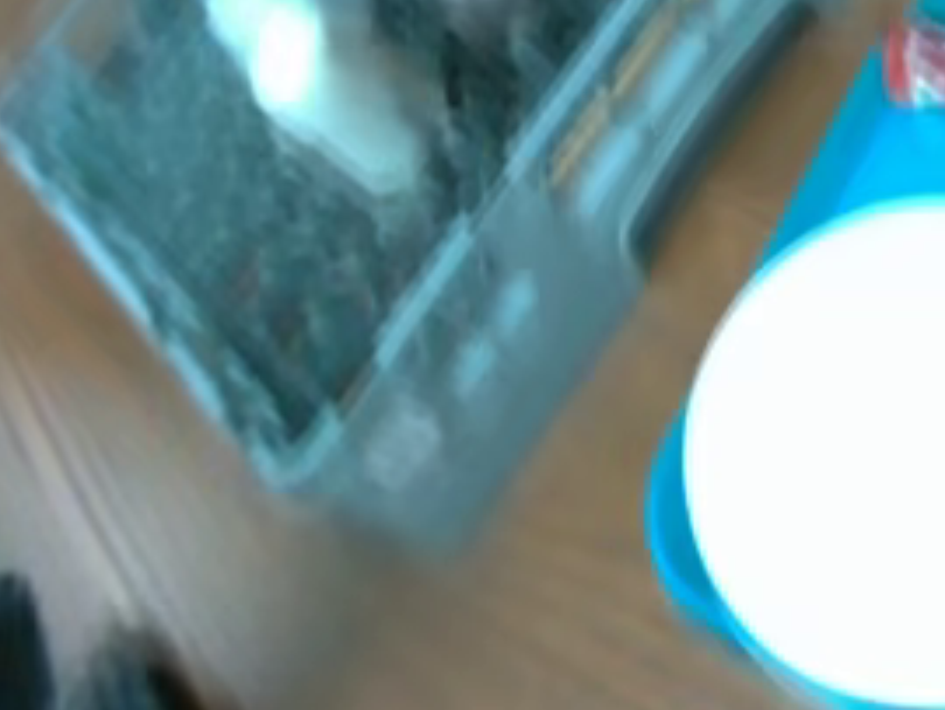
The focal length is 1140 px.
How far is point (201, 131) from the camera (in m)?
0.791
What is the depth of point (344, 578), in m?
0.573
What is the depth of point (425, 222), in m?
0.641
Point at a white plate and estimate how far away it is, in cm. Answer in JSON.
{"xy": [932, 400], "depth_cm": 43.9}
